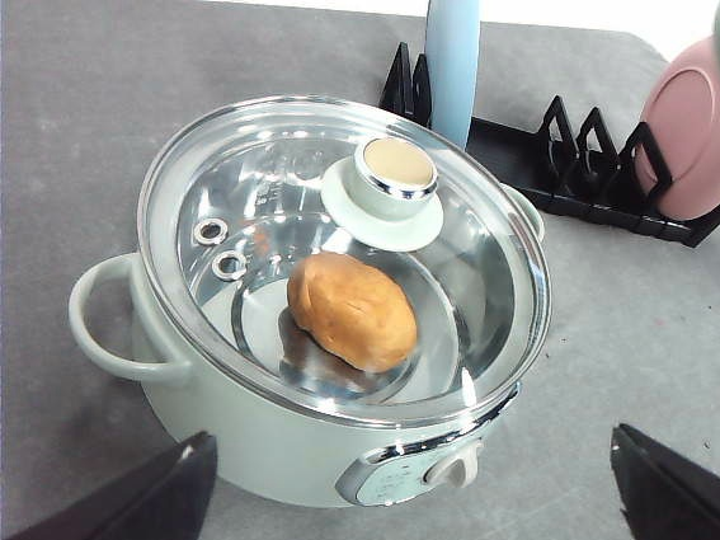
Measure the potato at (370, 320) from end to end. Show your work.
Actual size ≈ 9.1 cm
Opposite edges: (292, 273), (413, 347)
Apparent size = √((413 − 292)² + (347 − 273)²) = 142 px
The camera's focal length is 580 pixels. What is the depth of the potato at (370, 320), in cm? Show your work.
Depth = focal length × actual size / apparent size = 580 × 9.1 / 142 = 37.2 cm
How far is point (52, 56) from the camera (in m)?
0.538
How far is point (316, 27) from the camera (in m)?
0.722
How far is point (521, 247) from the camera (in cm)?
40.2
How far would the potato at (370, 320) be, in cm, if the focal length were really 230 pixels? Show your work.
Depth = focal length × actual size / apparent size = 230 × 9.1 / 142 = 14.7 cm
